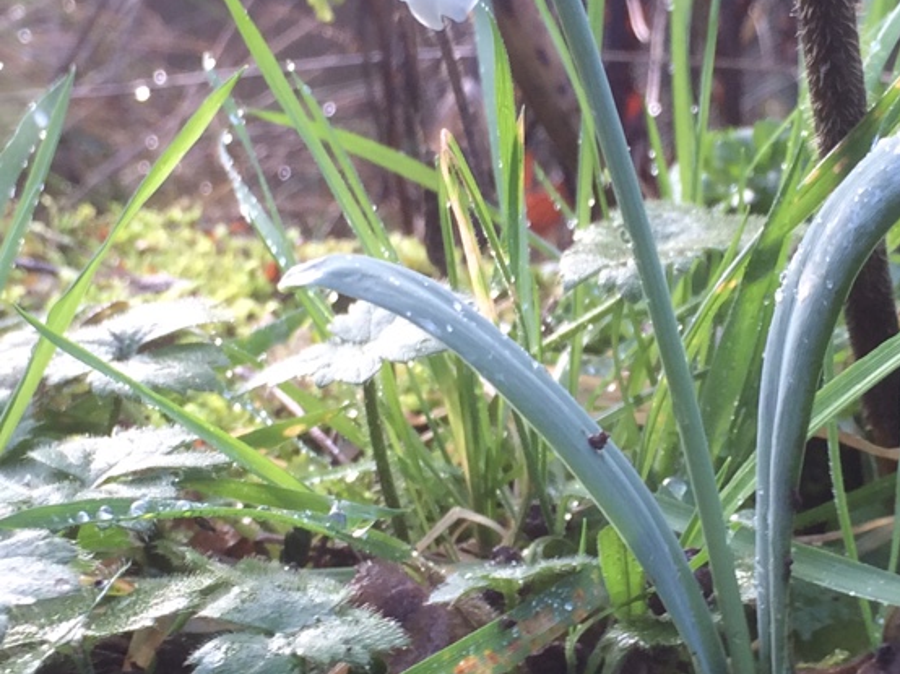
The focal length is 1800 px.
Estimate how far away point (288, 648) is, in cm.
19.4
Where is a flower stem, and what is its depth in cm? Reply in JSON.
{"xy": [588, 70], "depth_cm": 19.4}
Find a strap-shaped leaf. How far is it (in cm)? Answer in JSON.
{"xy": [814, 330], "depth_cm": 19.5}
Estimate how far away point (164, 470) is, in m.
0.230
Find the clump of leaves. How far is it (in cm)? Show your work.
Location: (286, 630)
Edge pixels: (190, 655), (395, 622)
Apparent size = sqrt((395 - 190)^2 + (655 - 622)^2) = 208 px
Actual size: about 2.3 cm
Distance = focal length * actual size / apparent size = 1800 * 2.3 / 208 = 19.9 cm
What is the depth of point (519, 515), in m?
0.250
